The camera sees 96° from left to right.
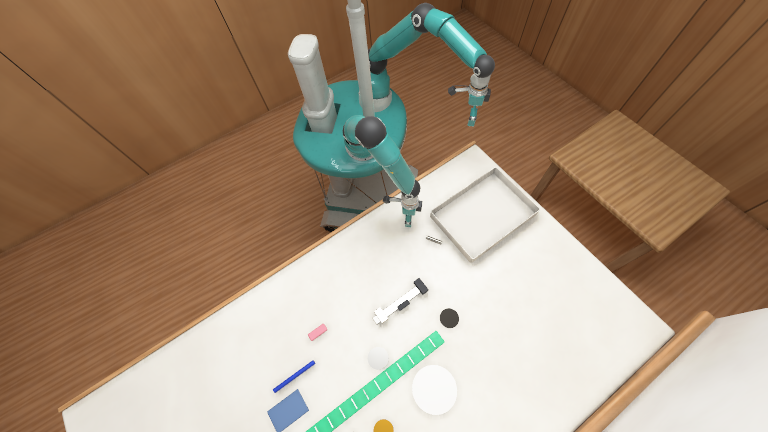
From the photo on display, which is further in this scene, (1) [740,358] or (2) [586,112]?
(2) [586,112]

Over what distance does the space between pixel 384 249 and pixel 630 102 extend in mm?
2175

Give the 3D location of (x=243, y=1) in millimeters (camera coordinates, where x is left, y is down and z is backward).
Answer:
(838, -1280, -2062)

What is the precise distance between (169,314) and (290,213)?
93.4 centimetres

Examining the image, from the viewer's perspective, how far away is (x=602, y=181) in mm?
1803

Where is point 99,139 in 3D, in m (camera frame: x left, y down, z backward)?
(1.777, -0.478, -2.159)

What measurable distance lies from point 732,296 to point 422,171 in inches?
75.83

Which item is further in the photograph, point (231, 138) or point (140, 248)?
point (231, 138)

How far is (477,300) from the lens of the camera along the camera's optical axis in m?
1.289

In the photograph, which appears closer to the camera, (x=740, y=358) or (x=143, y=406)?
(x=740, y=358)

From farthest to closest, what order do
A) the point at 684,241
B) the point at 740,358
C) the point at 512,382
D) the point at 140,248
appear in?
the point at 140,248 > the point at 684,241 > the point at 512,382 > the point at 740,358

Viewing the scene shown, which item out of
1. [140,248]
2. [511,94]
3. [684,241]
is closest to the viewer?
[684,241]

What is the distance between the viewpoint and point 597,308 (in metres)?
1.254

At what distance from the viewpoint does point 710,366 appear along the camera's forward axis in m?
0.962

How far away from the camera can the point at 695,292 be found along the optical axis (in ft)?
6.481

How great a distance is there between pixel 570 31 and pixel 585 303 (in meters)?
2.120

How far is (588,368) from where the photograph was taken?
1170 mm

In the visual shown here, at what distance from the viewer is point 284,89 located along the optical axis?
2.697m

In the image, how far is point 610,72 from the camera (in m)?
2.392

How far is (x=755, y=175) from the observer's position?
6.608ft

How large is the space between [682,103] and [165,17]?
3.065m

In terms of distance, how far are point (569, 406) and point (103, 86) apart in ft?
8.889

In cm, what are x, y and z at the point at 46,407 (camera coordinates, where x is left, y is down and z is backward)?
(184.5, 104.7, -189.0)
